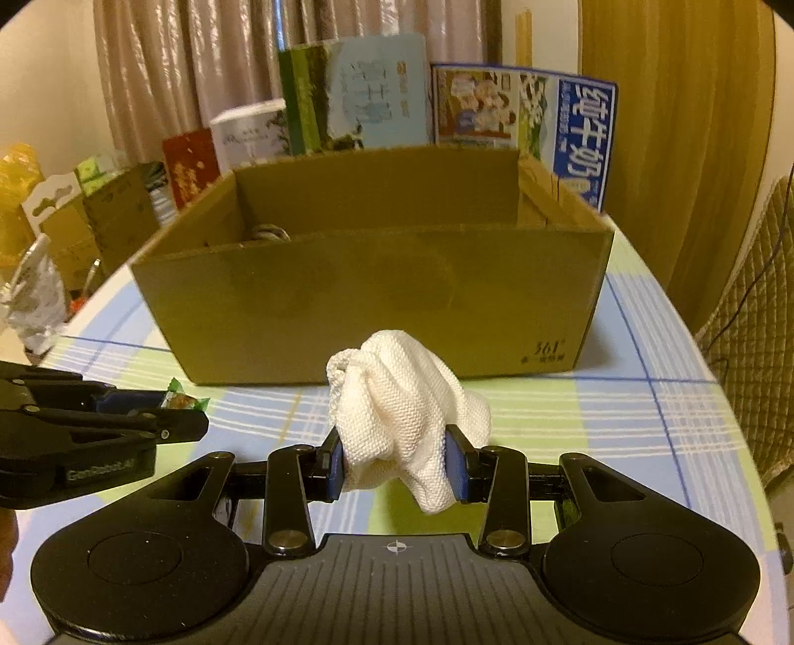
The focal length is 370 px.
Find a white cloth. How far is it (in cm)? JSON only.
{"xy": [395, 395], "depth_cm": 12.9}
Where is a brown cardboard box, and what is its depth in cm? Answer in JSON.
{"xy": [467, 249], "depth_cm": 21.1}
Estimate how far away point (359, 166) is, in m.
0.372
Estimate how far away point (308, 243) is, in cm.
20.7
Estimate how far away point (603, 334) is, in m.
0.319
